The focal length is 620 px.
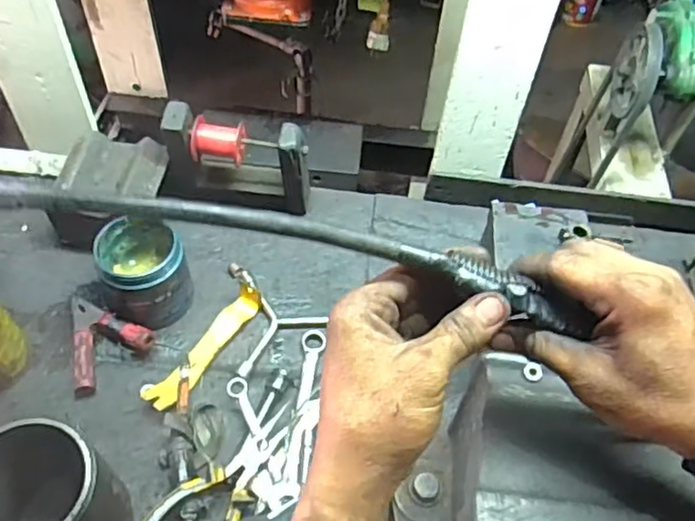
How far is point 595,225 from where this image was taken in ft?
2.81

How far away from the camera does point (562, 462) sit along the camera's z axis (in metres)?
0.39

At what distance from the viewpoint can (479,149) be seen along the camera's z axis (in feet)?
3.10

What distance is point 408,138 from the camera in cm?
127.2

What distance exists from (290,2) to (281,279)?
1.379 ft

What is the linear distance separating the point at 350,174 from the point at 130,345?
56.5cm

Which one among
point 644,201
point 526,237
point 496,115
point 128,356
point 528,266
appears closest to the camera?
point 528,266

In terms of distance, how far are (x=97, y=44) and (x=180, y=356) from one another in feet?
2.71

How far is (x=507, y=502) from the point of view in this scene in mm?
354

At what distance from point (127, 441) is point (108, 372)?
85 mm

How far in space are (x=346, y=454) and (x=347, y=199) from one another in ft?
1.90

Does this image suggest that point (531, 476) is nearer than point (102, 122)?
Yes

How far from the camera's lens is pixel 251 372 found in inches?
27.08

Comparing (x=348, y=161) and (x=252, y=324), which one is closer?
(x=252, y=324)

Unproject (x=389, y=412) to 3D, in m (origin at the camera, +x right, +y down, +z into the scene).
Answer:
(0.020, 0.074, 0.302)

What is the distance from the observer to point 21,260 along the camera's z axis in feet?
2.58

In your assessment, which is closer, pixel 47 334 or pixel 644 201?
pixel 47 334

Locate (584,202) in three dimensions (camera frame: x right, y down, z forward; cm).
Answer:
(32.2, -7.9, 84.6)

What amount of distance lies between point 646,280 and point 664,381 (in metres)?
0.05

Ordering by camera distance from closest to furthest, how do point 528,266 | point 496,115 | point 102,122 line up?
point 528,266, point 496,115, point 102,122

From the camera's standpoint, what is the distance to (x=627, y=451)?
391mm

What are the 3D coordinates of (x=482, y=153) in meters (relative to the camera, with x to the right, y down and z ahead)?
(0.206, -0.164, 0.951)

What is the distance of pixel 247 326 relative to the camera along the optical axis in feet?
2.36
